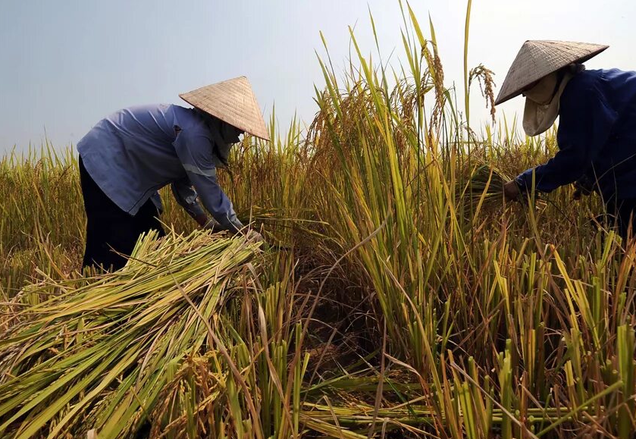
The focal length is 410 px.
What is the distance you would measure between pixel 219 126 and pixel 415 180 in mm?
1271

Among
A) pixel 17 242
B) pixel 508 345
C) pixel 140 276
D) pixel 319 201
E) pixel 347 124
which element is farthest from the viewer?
pixel 17 242

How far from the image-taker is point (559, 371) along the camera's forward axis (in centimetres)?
95

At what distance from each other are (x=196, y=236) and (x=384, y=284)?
95 cm

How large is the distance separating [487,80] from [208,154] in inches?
56.4

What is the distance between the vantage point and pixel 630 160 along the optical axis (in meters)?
1.89

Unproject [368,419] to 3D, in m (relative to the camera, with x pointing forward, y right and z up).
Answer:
(0.85, 0.10, -0.41)

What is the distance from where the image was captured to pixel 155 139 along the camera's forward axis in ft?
7.64

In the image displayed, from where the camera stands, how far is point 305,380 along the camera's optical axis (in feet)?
3.90

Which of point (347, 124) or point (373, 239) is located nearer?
point (373, 239)

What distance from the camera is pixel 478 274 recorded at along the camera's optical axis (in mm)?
1139

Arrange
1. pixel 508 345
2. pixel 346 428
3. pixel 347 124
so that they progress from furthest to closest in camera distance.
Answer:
1. pixel 347 124
2. pixel 346 428
3. pixel 508 345

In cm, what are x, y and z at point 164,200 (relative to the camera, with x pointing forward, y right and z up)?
(315, -117, 15)

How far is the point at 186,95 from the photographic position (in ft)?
7.24

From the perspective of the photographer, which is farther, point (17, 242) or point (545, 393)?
point (17, 242)

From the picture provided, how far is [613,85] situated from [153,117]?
7.68 feet

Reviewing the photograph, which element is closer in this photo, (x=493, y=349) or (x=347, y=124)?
(x=493, y=349)

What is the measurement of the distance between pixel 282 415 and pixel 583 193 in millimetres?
2034

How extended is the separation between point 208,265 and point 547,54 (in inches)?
66.4

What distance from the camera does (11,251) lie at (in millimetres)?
2950

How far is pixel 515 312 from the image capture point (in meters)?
1.06

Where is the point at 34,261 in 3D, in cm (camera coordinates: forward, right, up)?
(230, -158, -24)

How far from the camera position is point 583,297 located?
878 millimetres
